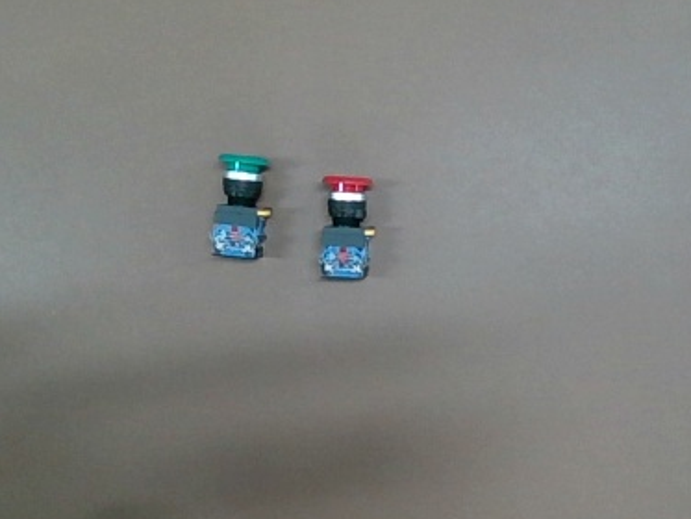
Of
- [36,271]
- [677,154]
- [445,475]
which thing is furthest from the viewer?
[36,271]

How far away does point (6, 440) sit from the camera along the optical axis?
2.072 feet

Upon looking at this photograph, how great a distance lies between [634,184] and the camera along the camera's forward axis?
54.6 cm

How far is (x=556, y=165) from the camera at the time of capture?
21.85 inches

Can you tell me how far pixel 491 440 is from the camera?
22.39 inches

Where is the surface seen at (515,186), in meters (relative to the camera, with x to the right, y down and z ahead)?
(0.135, -0.058, 0.561)

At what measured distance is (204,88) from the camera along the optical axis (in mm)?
596

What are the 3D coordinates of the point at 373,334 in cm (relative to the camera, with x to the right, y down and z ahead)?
(2.3, 6.1, 58.2)

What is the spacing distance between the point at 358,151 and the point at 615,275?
0.227 metres

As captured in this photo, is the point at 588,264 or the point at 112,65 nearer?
the point at 588,264

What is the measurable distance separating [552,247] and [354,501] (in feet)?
0.870

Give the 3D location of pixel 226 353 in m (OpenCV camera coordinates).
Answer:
(-0.095, 0.077, 0.601)

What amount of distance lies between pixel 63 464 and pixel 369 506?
25.9 centimetres

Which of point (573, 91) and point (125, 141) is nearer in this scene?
point (573, 91)

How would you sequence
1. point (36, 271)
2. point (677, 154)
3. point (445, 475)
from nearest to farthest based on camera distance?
1. point (677, 154)
2. point (445, 475)
3. point (36, 271)

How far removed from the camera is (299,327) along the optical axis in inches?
23.27

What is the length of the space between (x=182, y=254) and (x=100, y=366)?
0.116 metres

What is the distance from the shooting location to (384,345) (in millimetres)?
581

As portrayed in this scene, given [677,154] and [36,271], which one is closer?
[677,154]

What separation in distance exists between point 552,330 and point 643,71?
0.703ft

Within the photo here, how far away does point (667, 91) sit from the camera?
0.539 meters

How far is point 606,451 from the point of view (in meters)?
0.554

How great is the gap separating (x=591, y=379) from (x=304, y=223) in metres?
0.263
